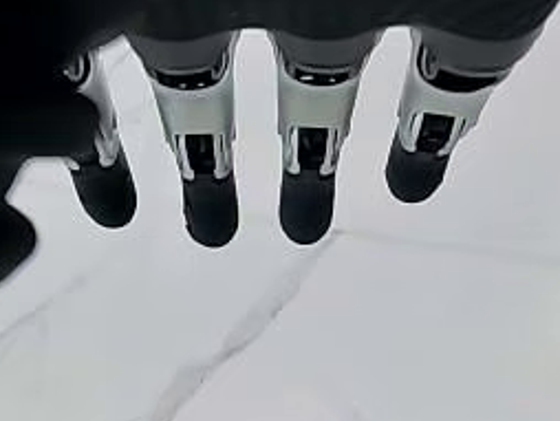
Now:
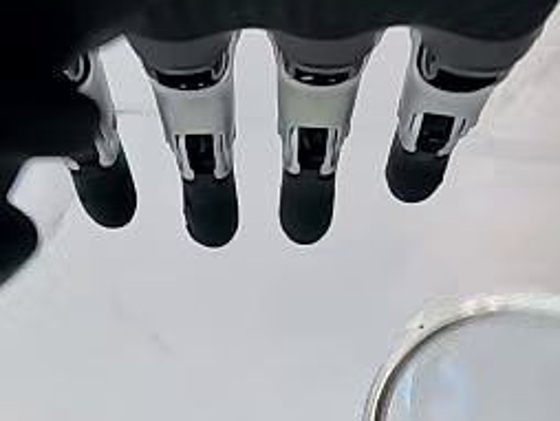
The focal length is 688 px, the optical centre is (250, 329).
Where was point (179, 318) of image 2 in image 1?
[380, 397]
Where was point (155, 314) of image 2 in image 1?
[358, 391]
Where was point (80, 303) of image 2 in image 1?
[293, 377]
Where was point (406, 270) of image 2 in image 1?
out of view
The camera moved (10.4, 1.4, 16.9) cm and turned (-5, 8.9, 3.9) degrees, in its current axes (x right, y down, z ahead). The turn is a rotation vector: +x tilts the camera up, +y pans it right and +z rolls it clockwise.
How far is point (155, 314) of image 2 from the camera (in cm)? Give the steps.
Match in image 1: (358, 391)
Lens distortion: small
With the camera's turn undone = (358, 391) rotated by (5, -8.9, -3.9) degrees = (252, 327)
Disparity in x = 252 - 155 = 97 px
Pixels from centre = 252 - 250 = 2 px
Depth = (focal length * move right - pixels from centre * move ahead) / disparity = (688 * 10.4 - 2 * 16.9) / 97 = (7155.2 - 33.8) / 97 = 7121.4 / 97 = 73.4 cm
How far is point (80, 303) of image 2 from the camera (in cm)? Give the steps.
Match in image 1: (293, 377)
Lens distortion: small
With the camera's turn undone = (293, 377) rotated by (5, -8.9, -3.9) degrees = (187, 317)
Disparity in x = 187 - 80 = 107 px
Pixels from centre = 187 - 250 = -63 px
Depth = (focal length * move right - pixels from centre * move ahead) / disparity = (688 * 10.4 - (-63) * 16.9) / 107 = (7155.2 - (-1064.7)) / 107 = 8219.9 / 107 = 76.8 cm
